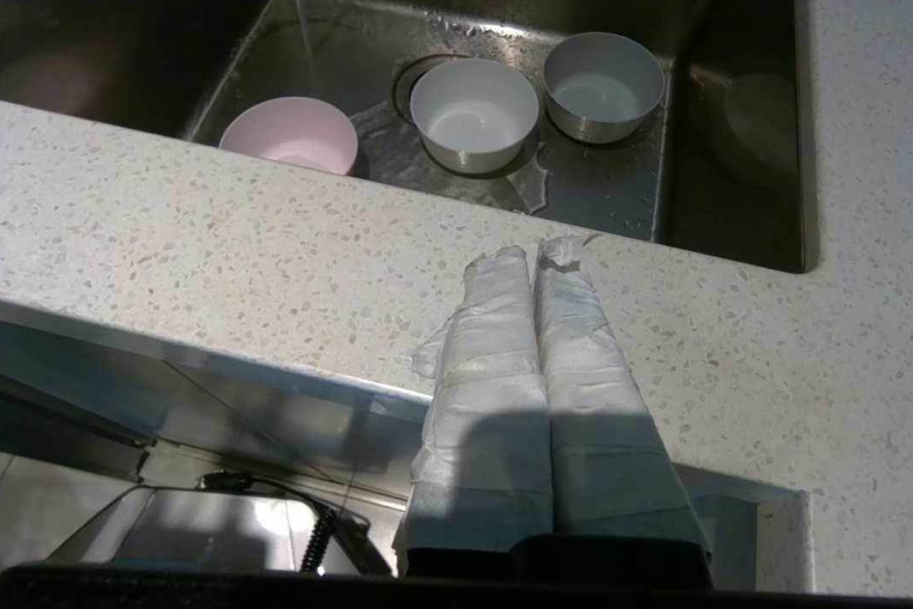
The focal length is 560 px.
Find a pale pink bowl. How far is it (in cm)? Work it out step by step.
Position in the image: (294, 130)
Edge pixels: (238, 117), (357, 143)
Span in pixels = sqrt((357 - 238)**2 + (143 - 117)**2) = 122 px
Actual span ~ 10.9 cm
Distance = focal length * actual span / span in pixels = 560 * 10.9 / 122 = 50.0 cm
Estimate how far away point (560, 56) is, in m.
0.574
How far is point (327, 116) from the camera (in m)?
0.525
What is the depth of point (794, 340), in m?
0.233
